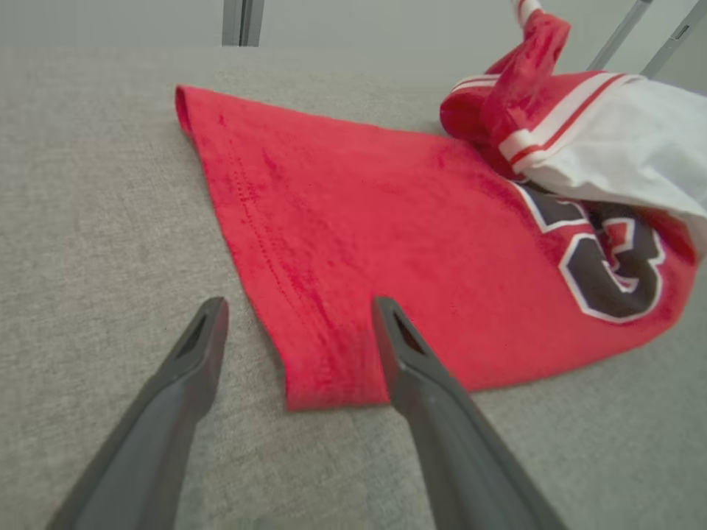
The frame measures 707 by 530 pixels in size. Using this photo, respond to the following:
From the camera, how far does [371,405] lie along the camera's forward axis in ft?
0.39

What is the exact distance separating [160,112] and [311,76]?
139mm

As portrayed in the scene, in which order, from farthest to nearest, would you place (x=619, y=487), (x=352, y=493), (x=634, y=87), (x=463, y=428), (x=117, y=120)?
(x=634, y=87), (x=117, y=120), (x=619, y=487), (x=352, y=493), (x=463, y=428)

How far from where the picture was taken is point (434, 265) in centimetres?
15.5

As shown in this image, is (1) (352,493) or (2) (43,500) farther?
(1) (352,493)

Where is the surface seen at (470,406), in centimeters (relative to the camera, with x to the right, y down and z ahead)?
(2.3, 2.8, 7.2)

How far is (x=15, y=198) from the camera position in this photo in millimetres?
121

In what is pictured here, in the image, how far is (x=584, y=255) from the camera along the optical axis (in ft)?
0.57

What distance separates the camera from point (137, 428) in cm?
6.1

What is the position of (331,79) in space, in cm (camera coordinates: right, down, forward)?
(-1.9, -14.9, 29.5)

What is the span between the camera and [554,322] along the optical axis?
0.525 feet

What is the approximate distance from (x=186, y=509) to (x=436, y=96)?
34.6 centimetres

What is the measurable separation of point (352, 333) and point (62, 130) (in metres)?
0.17

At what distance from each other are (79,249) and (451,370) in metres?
0.14

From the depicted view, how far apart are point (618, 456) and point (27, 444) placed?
7.96 inches

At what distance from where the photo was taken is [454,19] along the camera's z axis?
0.77 metres

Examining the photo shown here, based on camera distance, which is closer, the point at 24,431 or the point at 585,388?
the point at 24,431

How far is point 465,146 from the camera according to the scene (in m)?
0.22

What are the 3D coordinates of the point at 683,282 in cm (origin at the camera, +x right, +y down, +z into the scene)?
(14.8, 0.8, 17.4)

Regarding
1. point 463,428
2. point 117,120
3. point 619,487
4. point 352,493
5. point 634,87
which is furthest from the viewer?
point 634,87

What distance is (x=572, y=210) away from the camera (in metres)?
0.19

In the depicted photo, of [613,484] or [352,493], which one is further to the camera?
[613,484]

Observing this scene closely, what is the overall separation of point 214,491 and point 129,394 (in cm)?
3.6
